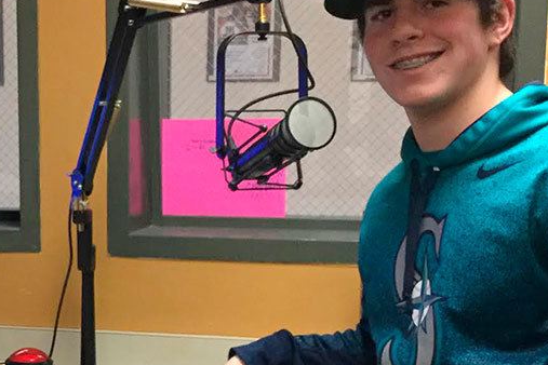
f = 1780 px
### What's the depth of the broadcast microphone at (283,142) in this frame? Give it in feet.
About 9.5 ft from the camera.

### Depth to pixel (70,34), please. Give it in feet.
11.0 ft.

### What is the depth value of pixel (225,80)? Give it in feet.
10.9 ft.

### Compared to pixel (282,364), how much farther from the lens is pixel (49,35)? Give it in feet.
About 2.1 ft.

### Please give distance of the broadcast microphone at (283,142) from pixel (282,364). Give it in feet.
1.3 ft

